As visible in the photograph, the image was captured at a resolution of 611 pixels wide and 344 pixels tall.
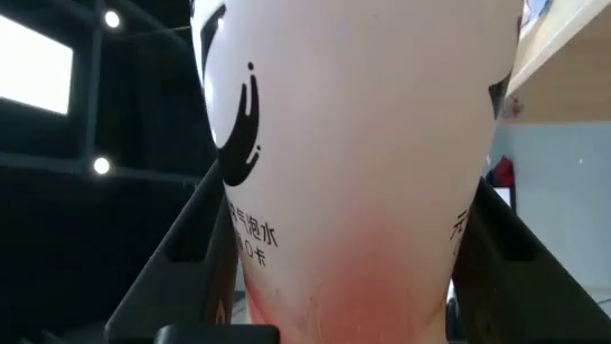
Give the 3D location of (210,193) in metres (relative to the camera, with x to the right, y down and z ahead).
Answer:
(-0.025, 0.006, 0.097)

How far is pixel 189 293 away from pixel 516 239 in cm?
7.4

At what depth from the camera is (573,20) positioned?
0.340 m

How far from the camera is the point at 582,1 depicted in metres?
0.318

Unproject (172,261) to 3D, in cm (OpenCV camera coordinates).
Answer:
(-3.0, 2.0, 8.3)

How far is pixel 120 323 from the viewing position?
0.069m

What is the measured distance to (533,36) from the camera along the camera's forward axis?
0.436 meters

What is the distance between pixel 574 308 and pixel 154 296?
3.20 inches

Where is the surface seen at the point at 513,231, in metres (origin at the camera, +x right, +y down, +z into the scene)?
(0.049, 0.014, 0.085)

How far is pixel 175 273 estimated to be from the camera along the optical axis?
79mm

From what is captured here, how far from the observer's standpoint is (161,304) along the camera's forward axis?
7.3 centimetres

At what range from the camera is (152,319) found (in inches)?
2.74

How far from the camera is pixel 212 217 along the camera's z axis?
0.092m

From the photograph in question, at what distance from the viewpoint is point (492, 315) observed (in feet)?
0.253
